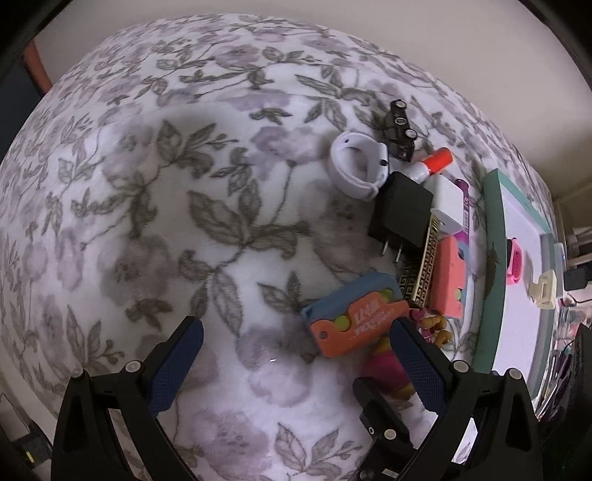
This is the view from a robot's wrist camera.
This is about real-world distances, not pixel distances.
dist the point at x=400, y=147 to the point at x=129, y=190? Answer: It comes to 24 centimeters.
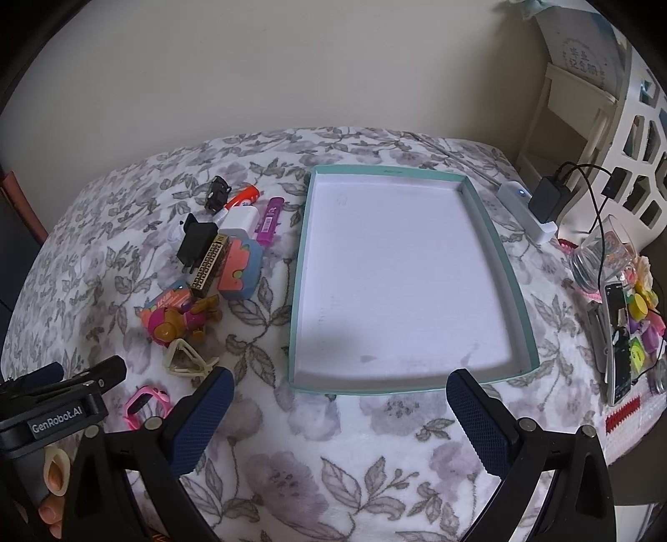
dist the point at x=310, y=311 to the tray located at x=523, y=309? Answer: It comes to 22 centimeters.
